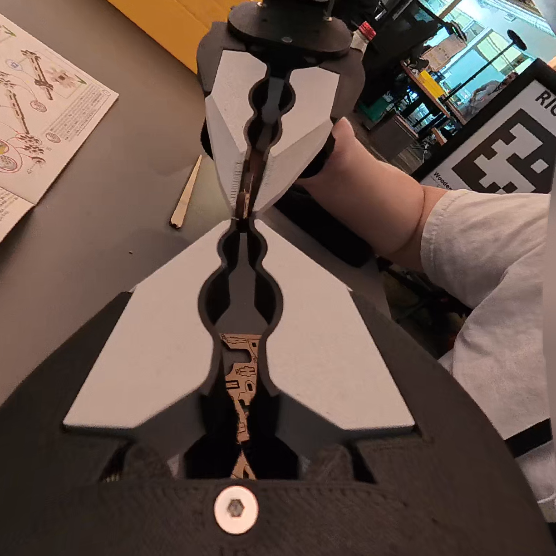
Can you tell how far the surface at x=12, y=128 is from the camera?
Depth: 19.9 centimeters.
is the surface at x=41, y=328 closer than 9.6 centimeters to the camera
no
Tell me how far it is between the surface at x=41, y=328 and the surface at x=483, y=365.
Looks like 34.9 centimeters.
